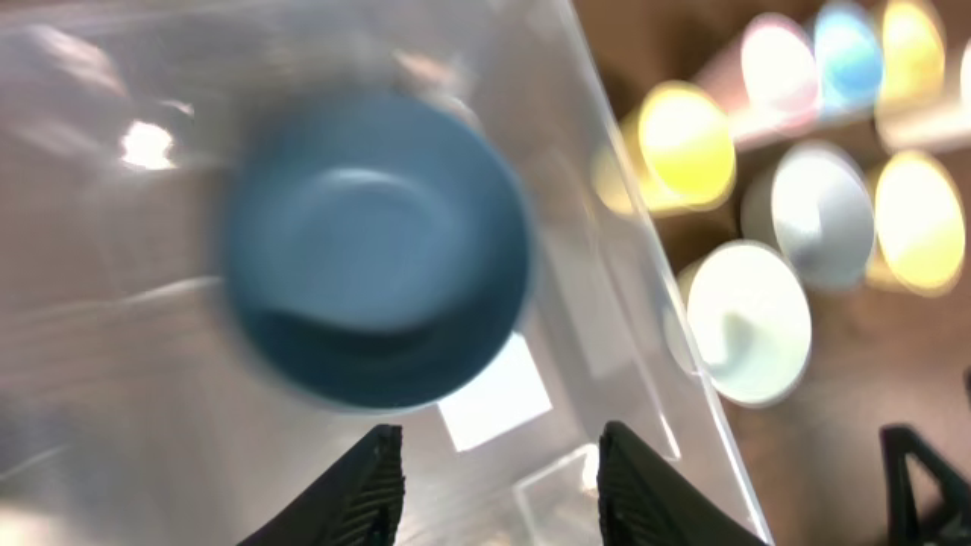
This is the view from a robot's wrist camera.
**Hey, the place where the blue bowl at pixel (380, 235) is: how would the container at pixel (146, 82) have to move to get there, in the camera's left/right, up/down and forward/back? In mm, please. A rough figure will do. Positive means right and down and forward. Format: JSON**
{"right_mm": 139, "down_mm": 92, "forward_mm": 27}

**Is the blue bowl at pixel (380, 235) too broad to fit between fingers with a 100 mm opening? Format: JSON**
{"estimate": true}

